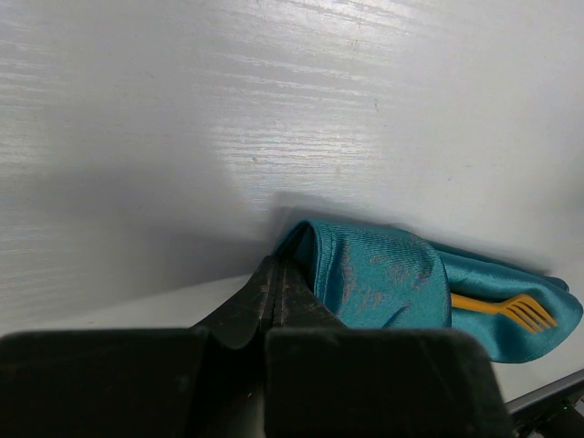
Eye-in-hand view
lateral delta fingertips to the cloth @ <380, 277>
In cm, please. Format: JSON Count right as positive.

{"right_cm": 4.3}

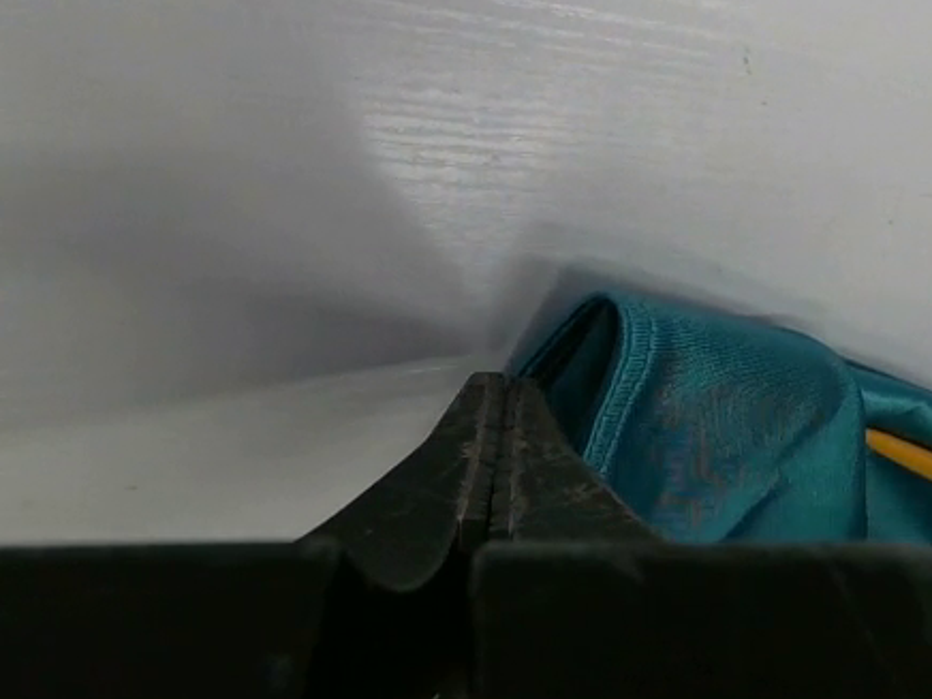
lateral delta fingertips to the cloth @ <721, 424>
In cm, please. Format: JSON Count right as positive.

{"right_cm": 4.2}

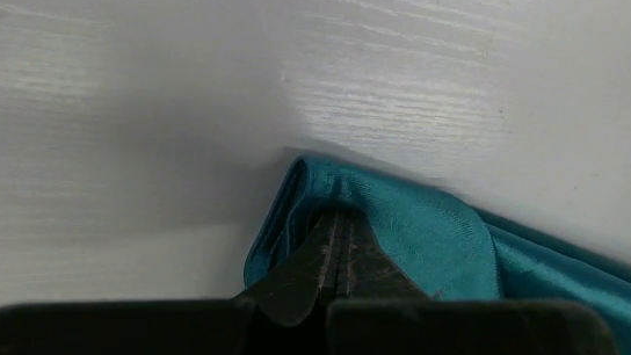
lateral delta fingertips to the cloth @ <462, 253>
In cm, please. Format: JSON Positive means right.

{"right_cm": 4.3}

